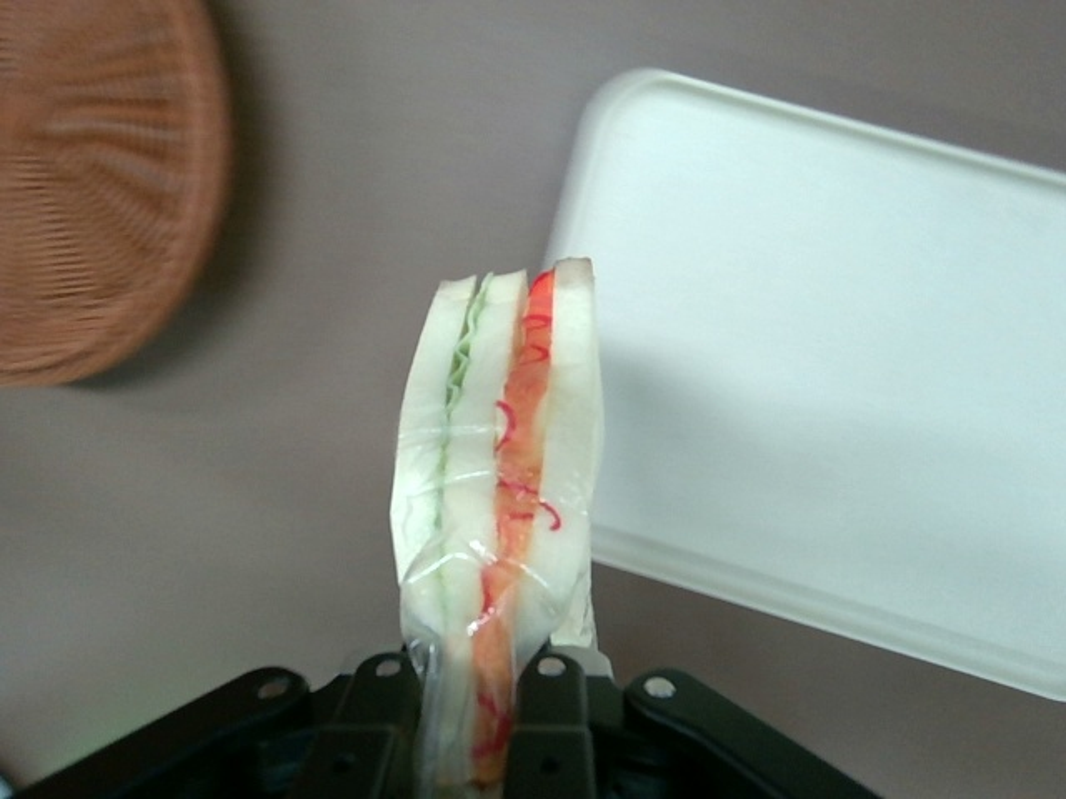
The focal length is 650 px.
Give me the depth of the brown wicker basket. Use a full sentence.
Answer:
The brown wicker basket lies at roughly 14.0 inches from the camera.
